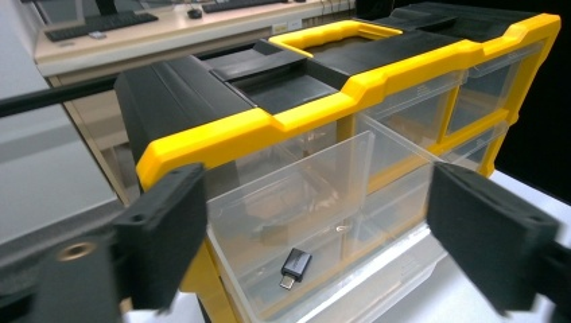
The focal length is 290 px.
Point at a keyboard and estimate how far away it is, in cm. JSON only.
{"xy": [113, 22], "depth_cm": 130.2}
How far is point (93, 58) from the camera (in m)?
1.059
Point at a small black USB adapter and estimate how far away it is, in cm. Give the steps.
Pixel: (298, 260)
Edges: (285, 288), (302, 251)
Apparent span = √((302 - 285)² + (288 - 251)²) = 41 px
True span ≈ 2.5 cm
Depth = focal length · true span / apparent span = 290 · 2.5 / 41 = 17.7 cm
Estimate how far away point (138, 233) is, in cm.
6.4
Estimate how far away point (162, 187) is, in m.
0.084
